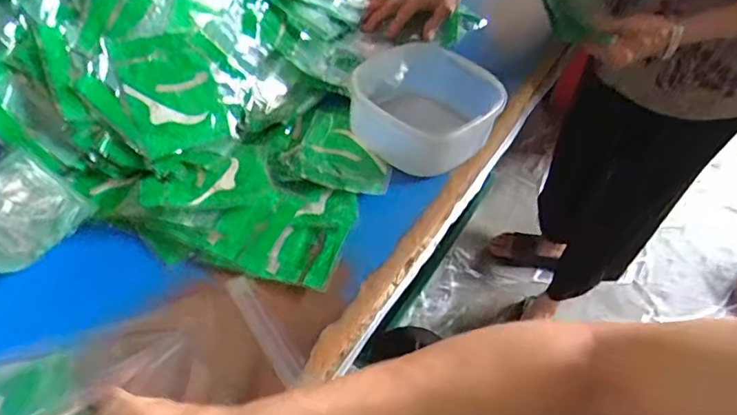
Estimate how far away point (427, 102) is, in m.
0.62
